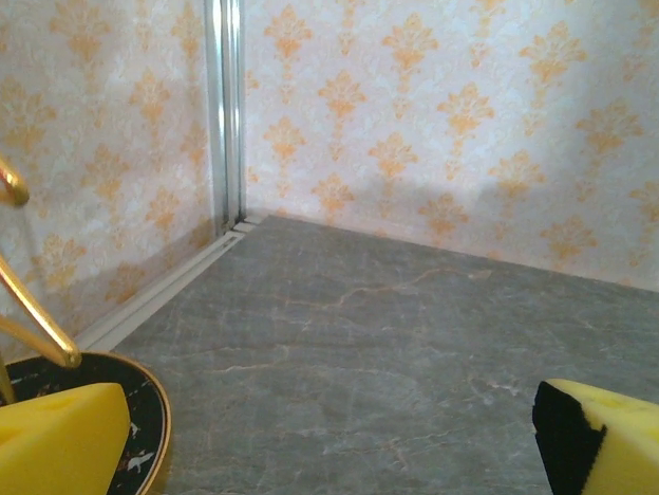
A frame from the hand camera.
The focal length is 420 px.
Which one is deeper in the image, the spot at (134, 21) or the spot at (219, 101)?
The spot at (219, 101), I'd say.
Which one is deeper in the image, the spot at (375, 429) or the spot at (598, 213)?
The spot at (598, 213), I'd say.
camera to the spot at (366, 471) distance pls
Around 24.1 centimeters.
How far off is the spot at (210, 426) from whoever took this picture?
Depth: 26.0 centimeters.
What's the distance from my viewpoint to the spot at (325, 452)?
25.0 centimeters.
Any idea how far the spot at (375, 429) is from the spot at (219, 101)?
Roughly 41.7 centimeters.
